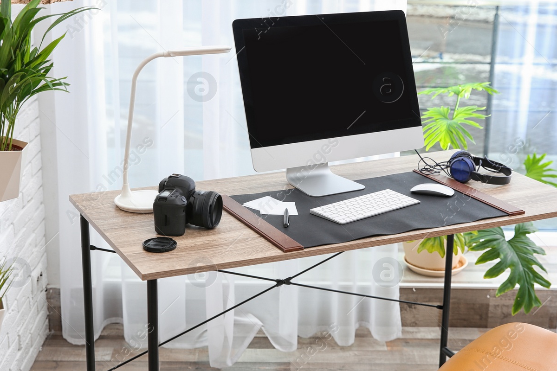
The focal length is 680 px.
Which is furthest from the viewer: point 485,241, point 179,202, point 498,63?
point 498,63

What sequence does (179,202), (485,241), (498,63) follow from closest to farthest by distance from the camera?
(179,202) → (485,241) → (498,63)

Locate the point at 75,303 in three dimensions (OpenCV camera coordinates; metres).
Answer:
(-0.78, 0.46, 2.67)

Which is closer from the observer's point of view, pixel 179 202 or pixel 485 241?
pixel 179 202

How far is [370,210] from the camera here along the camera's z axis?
1762mm

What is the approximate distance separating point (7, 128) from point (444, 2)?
182 cm

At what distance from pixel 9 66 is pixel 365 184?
1.00m

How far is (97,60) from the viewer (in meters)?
2.44

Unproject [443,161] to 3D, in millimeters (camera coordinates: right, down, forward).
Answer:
(534, -79, 2202)

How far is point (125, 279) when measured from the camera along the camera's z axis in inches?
103

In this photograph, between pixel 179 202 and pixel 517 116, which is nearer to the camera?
pixel 179 202

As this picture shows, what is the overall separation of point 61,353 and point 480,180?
5.55ft

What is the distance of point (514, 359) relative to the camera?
159 cm

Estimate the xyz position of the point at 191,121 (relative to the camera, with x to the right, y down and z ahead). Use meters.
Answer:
(-0.33, -0.24, 2.62)

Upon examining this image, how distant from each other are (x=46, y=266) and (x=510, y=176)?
1.79 meters

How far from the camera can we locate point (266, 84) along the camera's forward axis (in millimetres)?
1803

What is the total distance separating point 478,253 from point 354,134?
4.65 feet

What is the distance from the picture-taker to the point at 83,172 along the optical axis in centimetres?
255

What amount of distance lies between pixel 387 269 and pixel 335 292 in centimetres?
23

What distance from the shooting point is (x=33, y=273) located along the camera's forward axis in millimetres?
2567

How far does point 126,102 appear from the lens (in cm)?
253

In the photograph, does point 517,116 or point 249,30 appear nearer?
point 249,30

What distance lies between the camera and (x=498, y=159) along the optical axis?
2.99m
